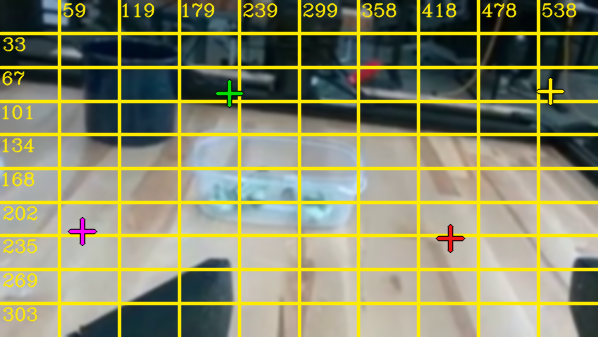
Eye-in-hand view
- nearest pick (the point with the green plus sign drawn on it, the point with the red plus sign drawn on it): the point with the red plus sign drawn on it
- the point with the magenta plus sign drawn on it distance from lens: 17.1 in
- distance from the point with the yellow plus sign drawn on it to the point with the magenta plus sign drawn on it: 157.6 in
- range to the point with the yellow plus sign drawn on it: 153.2 in
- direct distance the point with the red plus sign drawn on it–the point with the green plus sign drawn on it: 14.6 in
